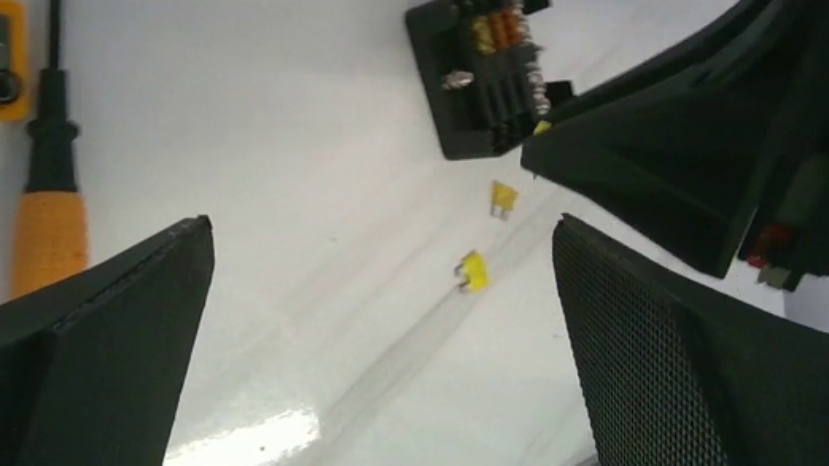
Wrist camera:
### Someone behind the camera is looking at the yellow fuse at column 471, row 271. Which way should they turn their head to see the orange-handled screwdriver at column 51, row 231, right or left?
Left.

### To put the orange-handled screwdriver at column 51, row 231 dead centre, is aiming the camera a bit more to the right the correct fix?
No.

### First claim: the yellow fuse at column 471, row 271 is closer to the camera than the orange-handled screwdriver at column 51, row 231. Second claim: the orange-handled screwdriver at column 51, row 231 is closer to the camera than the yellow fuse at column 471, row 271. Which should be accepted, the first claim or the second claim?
The second claim.

